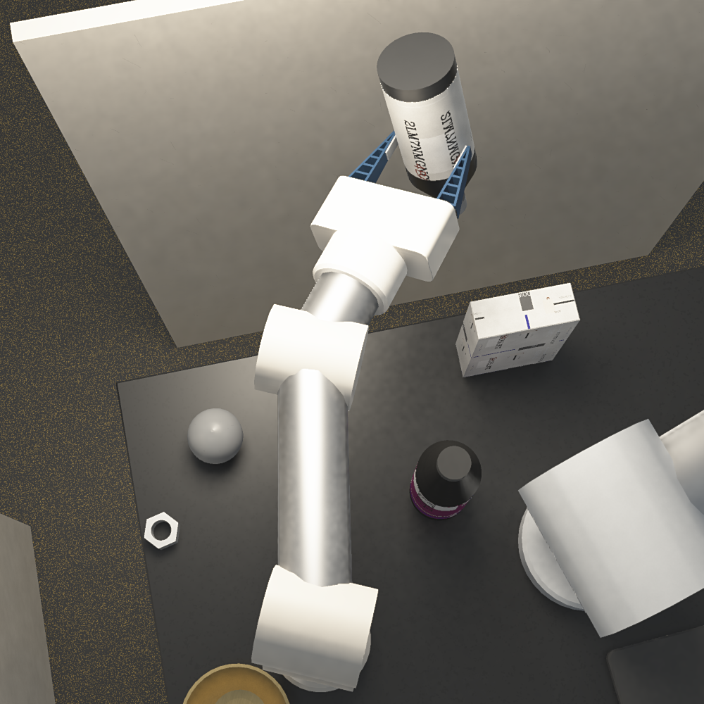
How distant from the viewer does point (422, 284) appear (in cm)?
216.2

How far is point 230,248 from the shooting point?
70.30 inches

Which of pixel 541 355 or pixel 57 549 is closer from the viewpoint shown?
pixel 541 355

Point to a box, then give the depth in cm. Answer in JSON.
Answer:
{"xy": [516, 329], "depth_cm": 113.5}

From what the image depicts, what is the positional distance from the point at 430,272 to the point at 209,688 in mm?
469

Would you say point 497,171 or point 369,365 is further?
point 497,171

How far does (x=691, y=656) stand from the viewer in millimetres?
1205

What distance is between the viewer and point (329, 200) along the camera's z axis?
1.08 metres

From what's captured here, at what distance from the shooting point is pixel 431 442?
4.164ft

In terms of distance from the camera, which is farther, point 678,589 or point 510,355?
point 510,355

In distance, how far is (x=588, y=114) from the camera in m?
1.57

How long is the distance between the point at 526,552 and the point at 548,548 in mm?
21

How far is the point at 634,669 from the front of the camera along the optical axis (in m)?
1.20

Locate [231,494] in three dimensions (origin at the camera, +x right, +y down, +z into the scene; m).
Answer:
(-0.124, 0.147, 1.255)

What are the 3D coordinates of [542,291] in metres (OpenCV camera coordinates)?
(0.179, -0.057, 1.144)

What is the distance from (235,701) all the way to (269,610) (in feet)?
1.13

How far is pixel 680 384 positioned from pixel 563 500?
53.3cm

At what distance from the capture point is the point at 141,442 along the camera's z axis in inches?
49.90
